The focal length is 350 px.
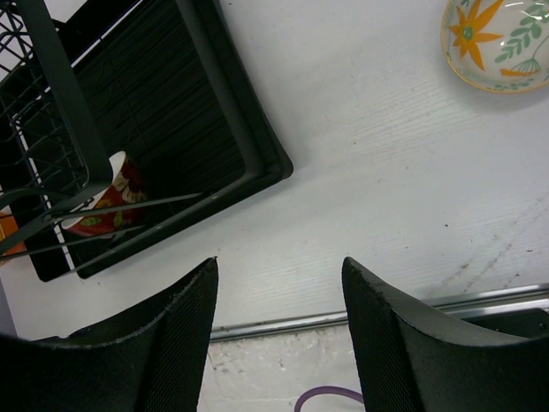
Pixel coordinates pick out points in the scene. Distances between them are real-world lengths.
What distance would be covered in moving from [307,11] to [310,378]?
18.41 inches

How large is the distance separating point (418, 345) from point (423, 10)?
40.1 cm

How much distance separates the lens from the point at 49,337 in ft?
2.35

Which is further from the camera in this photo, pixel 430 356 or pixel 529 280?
pixel 529 280

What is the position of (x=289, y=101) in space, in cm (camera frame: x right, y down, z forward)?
(1.9, -13.1, 43.8)

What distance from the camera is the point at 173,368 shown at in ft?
0.28

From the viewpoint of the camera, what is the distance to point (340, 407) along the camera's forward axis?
1.468 feet

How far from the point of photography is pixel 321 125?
0.42 metres

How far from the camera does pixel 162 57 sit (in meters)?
0.48

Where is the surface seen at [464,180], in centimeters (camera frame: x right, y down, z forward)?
(20.3, -2.7, 36.4)

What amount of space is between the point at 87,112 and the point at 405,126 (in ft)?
1.02

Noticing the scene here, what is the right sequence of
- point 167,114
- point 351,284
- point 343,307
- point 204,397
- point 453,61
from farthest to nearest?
point 204,397
point 167,114
point 343,307
point 453,61
point 351,284

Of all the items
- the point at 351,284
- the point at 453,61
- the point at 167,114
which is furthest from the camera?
the point at 167,114

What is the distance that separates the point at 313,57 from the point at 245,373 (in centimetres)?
44.3

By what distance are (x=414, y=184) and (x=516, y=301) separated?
0.532 ft

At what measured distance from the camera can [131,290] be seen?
59.6 cm

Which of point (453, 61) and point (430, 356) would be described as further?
point (453, 61)

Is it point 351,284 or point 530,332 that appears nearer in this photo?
point 351,284

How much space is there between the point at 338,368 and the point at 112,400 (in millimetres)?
436

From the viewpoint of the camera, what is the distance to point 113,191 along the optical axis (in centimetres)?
39.3

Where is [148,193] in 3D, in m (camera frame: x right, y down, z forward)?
(-0.184, -0.019, 0.515)

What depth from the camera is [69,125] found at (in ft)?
0.68

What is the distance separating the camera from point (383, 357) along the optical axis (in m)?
0.09
